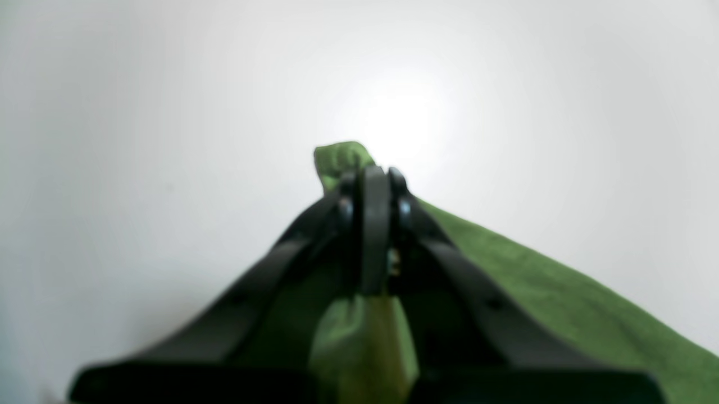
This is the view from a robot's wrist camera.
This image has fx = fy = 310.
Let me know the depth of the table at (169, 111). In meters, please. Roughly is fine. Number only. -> 0.14
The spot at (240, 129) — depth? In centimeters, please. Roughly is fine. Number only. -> 14
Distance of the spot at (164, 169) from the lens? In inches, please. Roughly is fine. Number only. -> 5
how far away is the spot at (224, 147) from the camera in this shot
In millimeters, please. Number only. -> 137
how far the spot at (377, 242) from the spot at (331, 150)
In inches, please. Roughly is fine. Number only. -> 2
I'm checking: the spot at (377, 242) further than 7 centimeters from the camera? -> yes
